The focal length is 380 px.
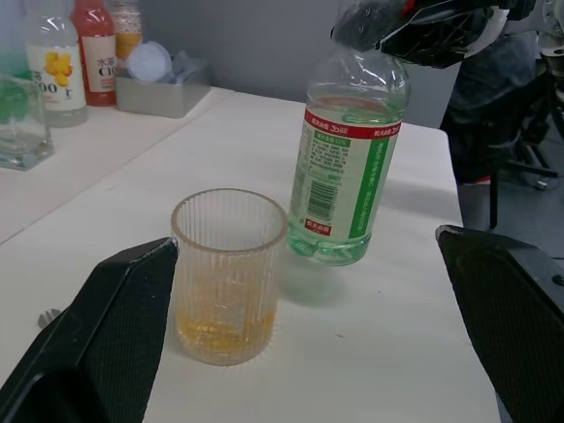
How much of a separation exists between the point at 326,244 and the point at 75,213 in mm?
247

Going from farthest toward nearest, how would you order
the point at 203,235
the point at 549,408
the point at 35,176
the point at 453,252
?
1. the point at 35,176
2. the point at 203,235
3. the point at 453,252
4. the point at 549,408

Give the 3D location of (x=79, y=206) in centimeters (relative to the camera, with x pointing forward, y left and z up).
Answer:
(37.3, 20.1, 0.5)

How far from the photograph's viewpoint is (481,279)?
83 millimetres

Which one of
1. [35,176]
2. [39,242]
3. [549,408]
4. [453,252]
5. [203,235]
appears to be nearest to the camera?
[549,408]

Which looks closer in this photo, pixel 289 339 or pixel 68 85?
pixel 289 339

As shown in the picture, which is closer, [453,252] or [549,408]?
[549,408]

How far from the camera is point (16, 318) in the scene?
0.838 feet

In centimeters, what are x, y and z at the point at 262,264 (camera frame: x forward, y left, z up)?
(20.9, 1.1, -2.9)

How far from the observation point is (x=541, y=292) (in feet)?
0.215

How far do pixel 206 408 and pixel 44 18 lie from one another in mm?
486

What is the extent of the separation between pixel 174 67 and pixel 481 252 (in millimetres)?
711

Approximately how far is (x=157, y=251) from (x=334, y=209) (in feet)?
0.615

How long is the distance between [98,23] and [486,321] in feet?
2.070

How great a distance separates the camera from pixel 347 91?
22.9 cm

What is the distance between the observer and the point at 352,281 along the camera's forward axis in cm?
32.3

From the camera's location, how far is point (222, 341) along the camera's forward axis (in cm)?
23.2

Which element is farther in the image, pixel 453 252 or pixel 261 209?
pixel 261 209

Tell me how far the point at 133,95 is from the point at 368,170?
44.5 cm

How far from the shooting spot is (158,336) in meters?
0.083

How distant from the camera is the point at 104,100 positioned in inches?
22.84

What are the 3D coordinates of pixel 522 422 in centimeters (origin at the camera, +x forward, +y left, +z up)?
(7.0, -4.4, -3.8)

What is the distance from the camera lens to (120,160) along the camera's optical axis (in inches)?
18.01
